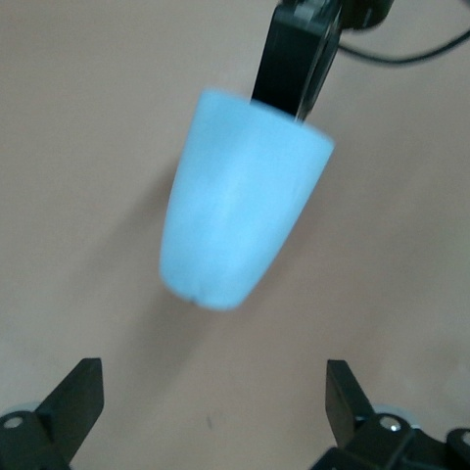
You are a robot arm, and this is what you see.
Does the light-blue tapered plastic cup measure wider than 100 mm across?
No

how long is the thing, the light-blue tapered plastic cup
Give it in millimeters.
107

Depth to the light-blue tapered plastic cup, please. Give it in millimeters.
180

